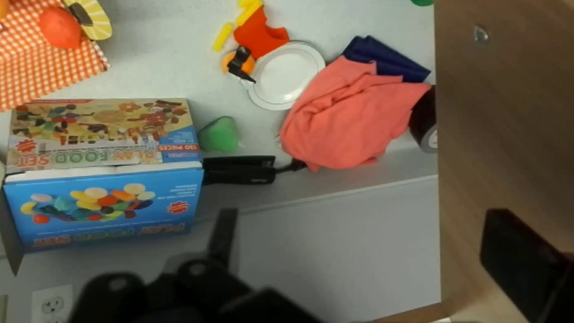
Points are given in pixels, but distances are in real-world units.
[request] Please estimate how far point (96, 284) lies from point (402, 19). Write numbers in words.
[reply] eight hundred thirty-four millimetres
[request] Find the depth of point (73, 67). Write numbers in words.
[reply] six hundred twenty-eight millimetres
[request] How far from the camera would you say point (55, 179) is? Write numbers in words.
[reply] six hundred twenty-seven millimetres
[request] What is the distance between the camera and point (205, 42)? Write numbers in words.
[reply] seven hundred forty-seven millimetres
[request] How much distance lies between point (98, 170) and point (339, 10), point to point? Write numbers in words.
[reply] four hundred seventy-five millimetres
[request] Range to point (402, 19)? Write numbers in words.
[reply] eight hundred forty-five millimetres
